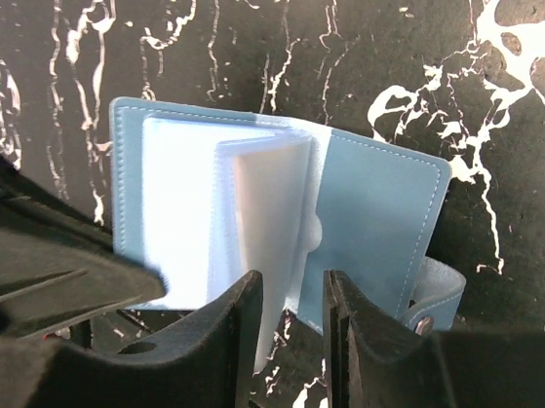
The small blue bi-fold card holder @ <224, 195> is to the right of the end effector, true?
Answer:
No.
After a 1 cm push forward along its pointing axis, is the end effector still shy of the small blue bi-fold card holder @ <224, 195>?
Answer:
Yes.
